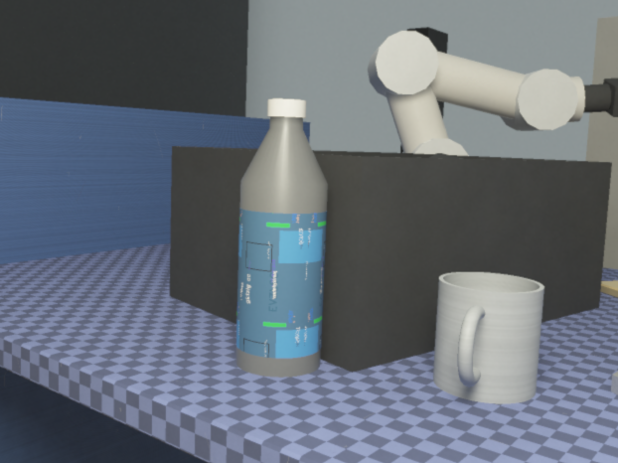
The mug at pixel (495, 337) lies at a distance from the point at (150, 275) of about 0.517m.
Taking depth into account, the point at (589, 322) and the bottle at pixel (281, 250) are 0.395m apart.
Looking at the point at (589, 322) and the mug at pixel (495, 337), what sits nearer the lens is the mug at pixel (495, 337).
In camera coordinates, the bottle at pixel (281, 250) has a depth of 0.494m.
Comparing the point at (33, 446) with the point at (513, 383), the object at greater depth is the point at (33, 446).
